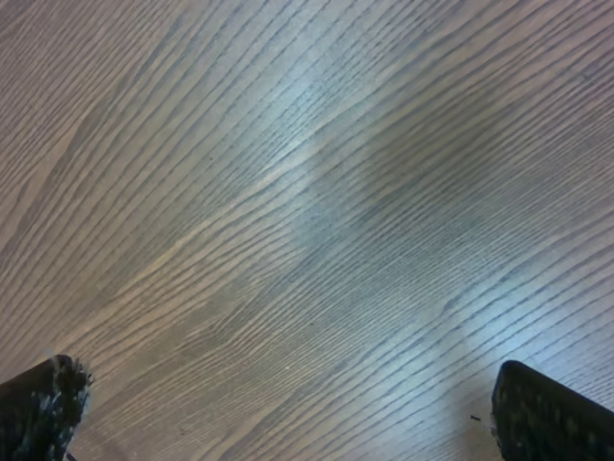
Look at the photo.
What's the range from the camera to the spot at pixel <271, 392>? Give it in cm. 36.6
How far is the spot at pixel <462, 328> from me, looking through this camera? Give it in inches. 12.8
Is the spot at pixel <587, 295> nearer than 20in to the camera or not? yes
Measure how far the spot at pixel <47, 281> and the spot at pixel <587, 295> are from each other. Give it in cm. 44.1
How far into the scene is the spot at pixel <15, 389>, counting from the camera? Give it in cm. 7.4
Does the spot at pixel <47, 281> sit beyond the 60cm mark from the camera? no
